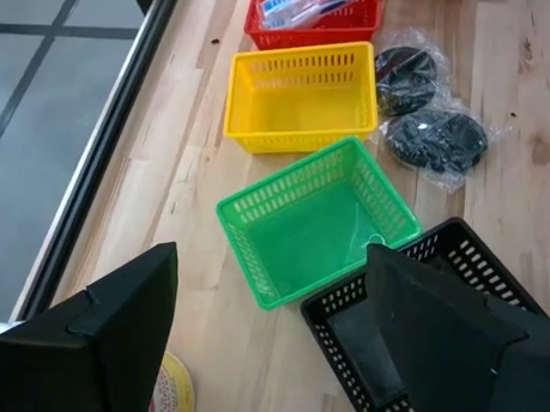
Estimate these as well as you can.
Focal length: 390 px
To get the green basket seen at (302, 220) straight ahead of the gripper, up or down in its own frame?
Down

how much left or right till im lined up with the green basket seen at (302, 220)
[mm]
Right 56 millimetres

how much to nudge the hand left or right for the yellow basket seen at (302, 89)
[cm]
Right 6.6 centimetres

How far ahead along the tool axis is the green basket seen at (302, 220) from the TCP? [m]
0.277 metres

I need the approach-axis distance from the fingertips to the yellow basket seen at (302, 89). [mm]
386 millimetres

